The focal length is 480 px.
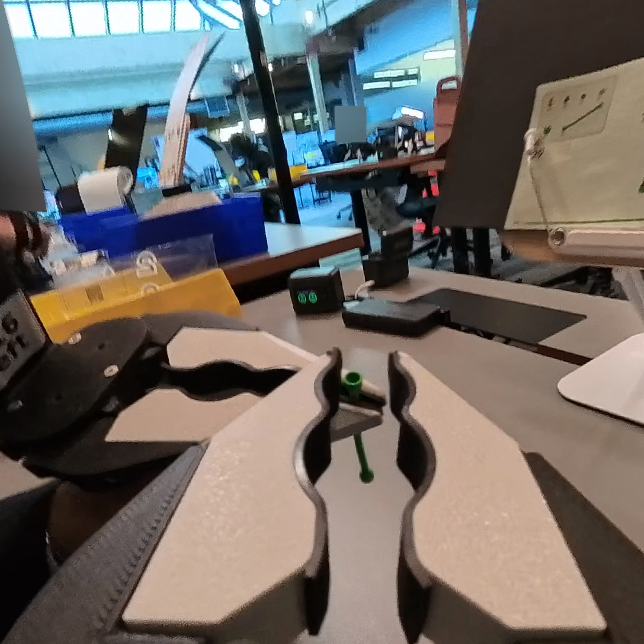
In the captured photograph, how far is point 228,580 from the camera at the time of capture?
0.065 meters

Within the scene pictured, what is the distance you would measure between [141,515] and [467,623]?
55mm

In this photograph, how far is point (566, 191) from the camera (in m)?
0.340

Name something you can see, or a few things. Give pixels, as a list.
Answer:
- stem [362,451]

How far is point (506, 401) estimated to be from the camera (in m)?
0.400

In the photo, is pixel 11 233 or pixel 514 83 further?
pixel 11 233

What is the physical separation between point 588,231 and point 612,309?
292mm

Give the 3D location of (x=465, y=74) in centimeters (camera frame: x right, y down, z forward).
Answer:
(12.7, -20.5, 43.7)

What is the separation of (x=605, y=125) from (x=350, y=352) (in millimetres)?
342

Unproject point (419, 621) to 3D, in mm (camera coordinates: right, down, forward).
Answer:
(16, 48, 68)

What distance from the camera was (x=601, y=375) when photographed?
0.400 meters

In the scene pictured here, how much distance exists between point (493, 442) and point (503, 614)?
3.8 cm

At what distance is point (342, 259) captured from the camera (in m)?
3.784

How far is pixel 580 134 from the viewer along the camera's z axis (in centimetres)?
33.6

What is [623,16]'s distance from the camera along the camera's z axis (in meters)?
0.324

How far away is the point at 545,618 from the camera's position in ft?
0.183
